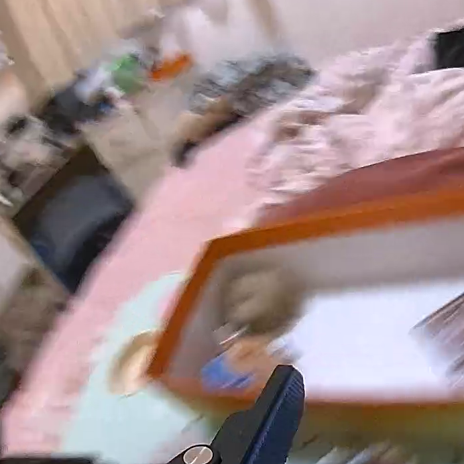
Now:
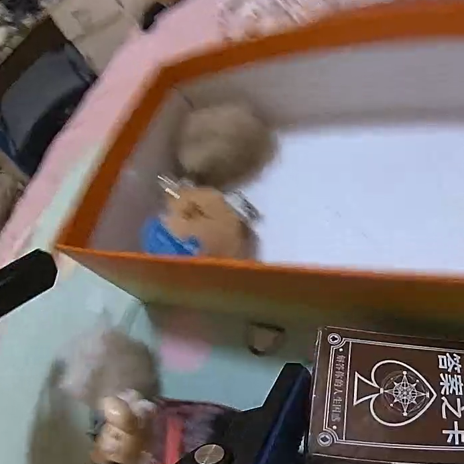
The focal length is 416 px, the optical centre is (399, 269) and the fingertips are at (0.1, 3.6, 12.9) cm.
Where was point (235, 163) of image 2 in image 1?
[274, 317]
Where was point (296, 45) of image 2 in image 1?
[317, 230]
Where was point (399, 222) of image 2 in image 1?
[397, 359]
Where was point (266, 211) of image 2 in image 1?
[301, 354]
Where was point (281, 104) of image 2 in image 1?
[309, 271]
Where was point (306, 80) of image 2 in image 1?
[327, 254]
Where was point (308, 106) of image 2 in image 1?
[328, 272]
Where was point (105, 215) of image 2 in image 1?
[176, 355]
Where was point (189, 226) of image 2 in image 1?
[243, 365]
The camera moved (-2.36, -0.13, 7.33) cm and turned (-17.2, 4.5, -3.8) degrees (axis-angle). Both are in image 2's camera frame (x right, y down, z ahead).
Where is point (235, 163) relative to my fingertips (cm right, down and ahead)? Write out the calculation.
Same point in image 1: (274, 317)
Lens distortion: too large to triangulate
Depth by eye ≈ 20.1 cm
Right of the camera ≈ -8.6 cm
Down from the camera ≈ -5.5 cm
From the fingertips = (right, down, depth) - fingertips = (-8.6, -5.5, 20.1) - (0.1, 3.6, 12.9) = (-8.7, -9.1, 7.2) cm
Between the fingers? no
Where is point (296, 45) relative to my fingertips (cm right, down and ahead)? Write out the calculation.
Same point in image 1: (317, 230)
Lens distortion: too large to triangulate
Depth by eye ≈ 17.5 cm
Right of the camera ≈ -5.0 cm
Down from the camera ≈ -10.8 cm
From the fingertips = (right, down, depth) - fingertips = (-5.0, -10.8, 17.5) - (0.1, 3.6, 12.9) = (-5.1, -14.4, 4.6) cm
Between the fingers? no
